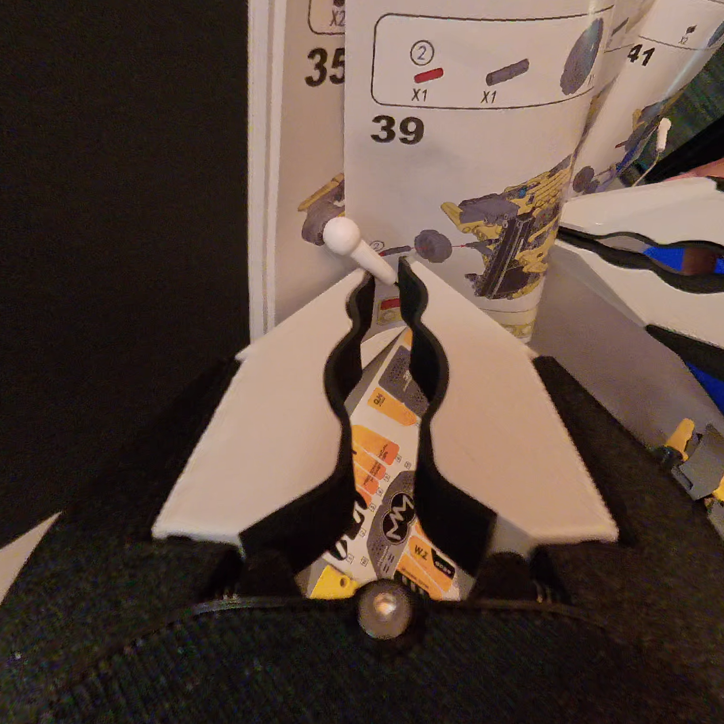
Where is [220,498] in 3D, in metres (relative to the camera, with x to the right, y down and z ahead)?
(-0.020, 0.019, 0.072)

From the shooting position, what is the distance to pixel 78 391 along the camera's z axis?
0.11m

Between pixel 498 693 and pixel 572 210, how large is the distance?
0.559 ft

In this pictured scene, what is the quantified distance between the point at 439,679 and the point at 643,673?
0.068 ft

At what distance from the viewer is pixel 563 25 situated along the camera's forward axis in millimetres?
102

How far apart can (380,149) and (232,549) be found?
94mm

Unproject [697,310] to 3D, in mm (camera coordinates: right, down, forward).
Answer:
(134, -22, 174)

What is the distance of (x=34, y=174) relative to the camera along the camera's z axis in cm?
7.2

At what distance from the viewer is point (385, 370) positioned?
1.157 feet

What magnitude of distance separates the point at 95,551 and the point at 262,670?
3.0cm

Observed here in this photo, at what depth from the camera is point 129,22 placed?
0.07 m

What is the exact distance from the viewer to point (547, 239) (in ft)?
0.51

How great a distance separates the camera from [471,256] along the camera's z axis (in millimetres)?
146

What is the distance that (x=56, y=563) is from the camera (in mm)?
66

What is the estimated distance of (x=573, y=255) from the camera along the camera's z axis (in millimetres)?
177

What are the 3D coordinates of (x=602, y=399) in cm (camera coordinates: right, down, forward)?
(24.5, 3.3, 45.6)
